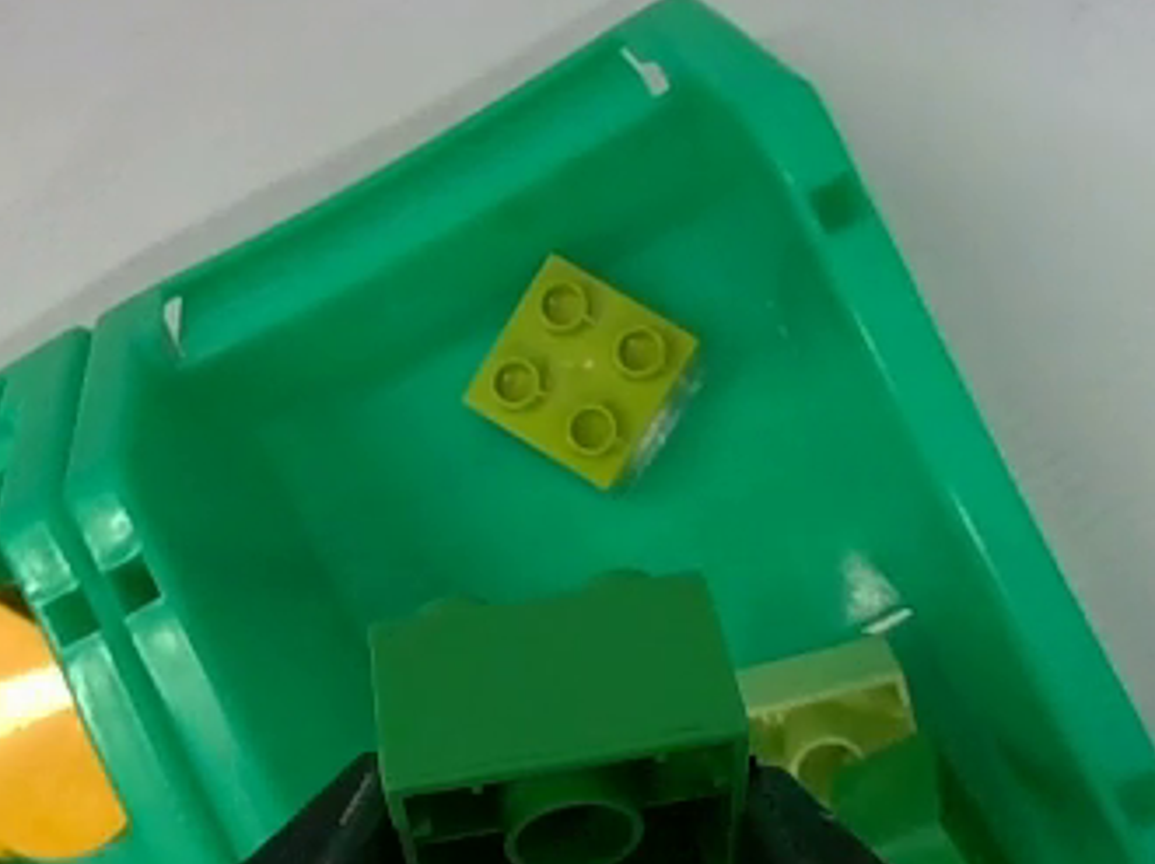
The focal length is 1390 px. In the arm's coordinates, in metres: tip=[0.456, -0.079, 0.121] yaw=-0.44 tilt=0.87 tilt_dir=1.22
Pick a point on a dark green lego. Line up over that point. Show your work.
Dark green lego: pixel (561, 785)
Where the gripper would land: (569, 792)
Offset right in the image ≈ 0.001 m
Offset up in the image ≈ 0.004 m
Image right, in the arm's axes = (cos(yaw), sin(yaw)) = (cos(-0.44), sin(-0.44)) = (0.905, -0.426)
Image up, in the arm's axes = (-sin(yaw), cos(yaw)) = (0.426, 0.905)
Move = offset right * image right + offset up * image up = 0.001 * (0.905, -0.426) + 0.004 * (0.426, 0.905) = (0.003, 0.003) m
Target = tip + move = (0.456, -0.079) + (0.003, 0.003) = (0.459, -0.076) m
Length of the move = sqrt(0.003^2 + 0.003^2) = 0.004 m
Lined up before the move (within 0.02 m)? 0.004 < 0.02, so yes
